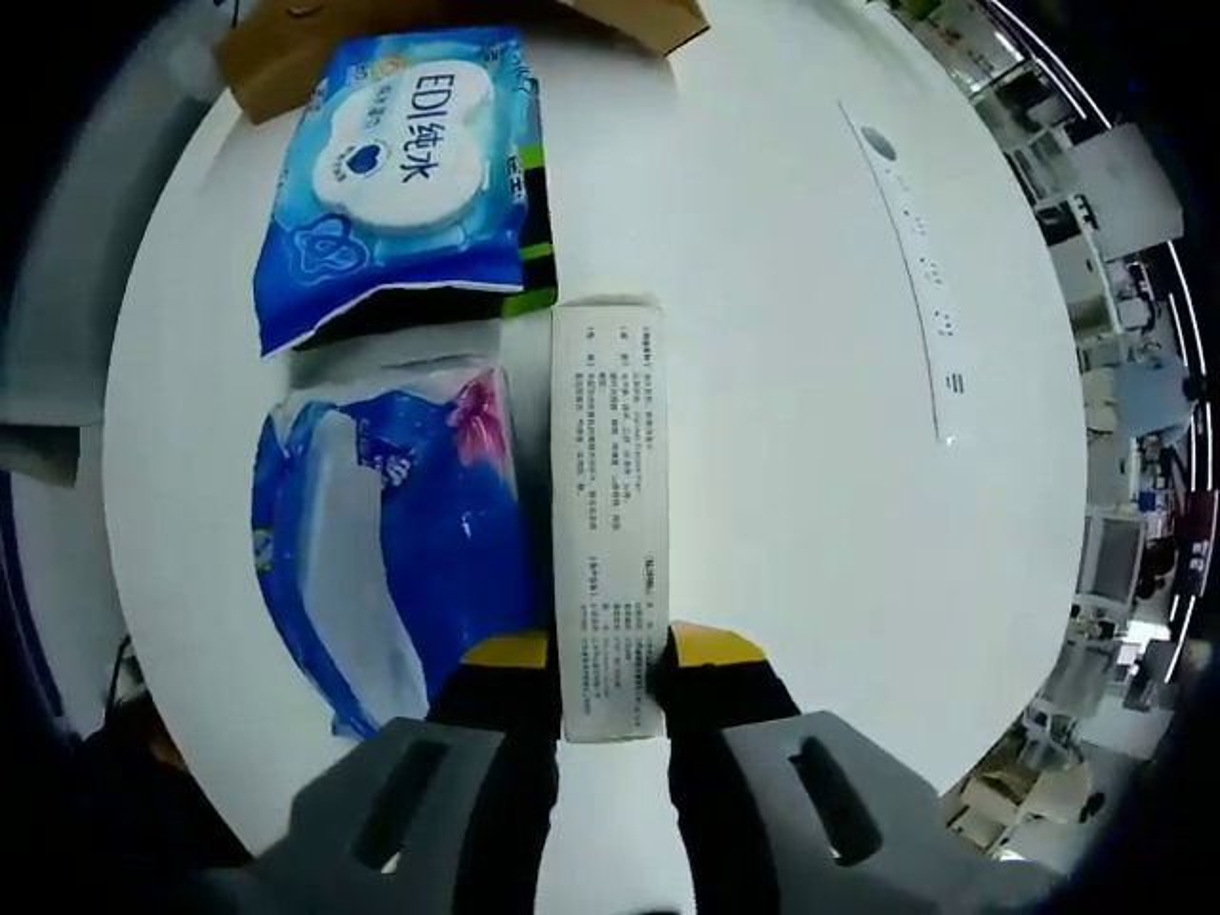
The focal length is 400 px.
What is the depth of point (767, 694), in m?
0.07
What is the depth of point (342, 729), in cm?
8.6
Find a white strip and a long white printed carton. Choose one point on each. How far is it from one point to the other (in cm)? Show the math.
White strip: at (915, 267), depth ~ 19.8 cm
Long white printed carton: at (605, 477), depth ~ 9.5 cm
Offset in the image plane ~ 25.1 cm
Depth offset = 19.8 - 9.5 = 10.3 cm
Distance = sqrt(offset in the image plane**2 + depth offset**2) = sqrt(25.1**2 + 10.3**2) = 27.1 cm
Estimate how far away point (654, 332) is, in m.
0.10
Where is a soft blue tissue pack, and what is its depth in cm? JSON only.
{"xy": [363, 536], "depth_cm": 8.5}
